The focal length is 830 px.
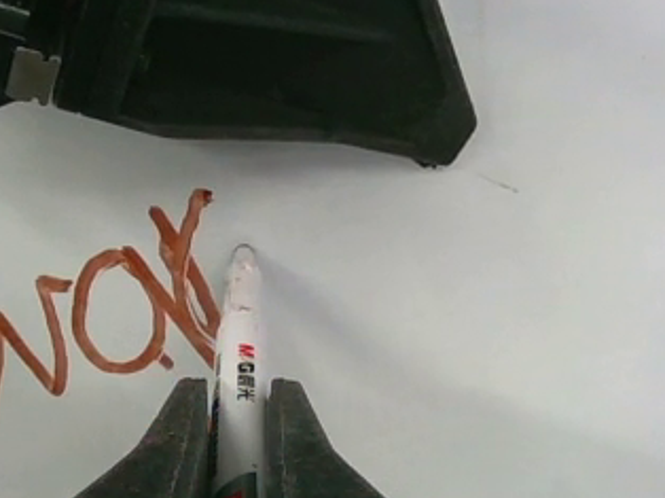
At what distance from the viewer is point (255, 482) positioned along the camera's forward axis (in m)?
0.101

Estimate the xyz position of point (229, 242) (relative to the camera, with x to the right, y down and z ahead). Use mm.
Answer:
(-24, -1, 191)

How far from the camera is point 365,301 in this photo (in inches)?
7.75

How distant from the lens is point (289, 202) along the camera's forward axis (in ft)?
0.620

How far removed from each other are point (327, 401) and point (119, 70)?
10.4 cm

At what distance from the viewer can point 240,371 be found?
0.138 meters

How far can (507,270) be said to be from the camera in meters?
0.196

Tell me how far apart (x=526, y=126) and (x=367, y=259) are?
1.80 inches

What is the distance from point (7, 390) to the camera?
19.9cm

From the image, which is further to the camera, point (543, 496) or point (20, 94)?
point (543, 496)

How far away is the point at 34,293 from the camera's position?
19.3 centimetres

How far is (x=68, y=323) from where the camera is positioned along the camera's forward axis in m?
0.195

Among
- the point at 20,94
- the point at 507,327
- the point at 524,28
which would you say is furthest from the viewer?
the point at 507,327

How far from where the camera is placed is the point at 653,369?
0.675 feet

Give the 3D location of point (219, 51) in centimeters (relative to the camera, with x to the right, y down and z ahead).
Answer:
(-2.0, -3.5, 14.9)

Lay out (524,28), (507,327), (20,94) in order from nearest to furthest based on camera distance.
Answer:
(20,94) < (524,28) < (507,327)

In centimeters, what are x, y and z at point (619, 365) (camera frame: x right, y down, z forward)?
(7.0, 2.9, 20.5)

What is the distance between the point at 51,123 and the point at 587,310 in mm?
131

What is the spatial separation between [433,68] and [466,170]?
1.27 inches

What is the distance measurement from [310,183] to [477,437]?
77 millimetres

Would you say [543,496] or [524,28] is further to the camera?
[543,496]

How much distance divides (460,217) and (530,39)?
4.1 centimetres
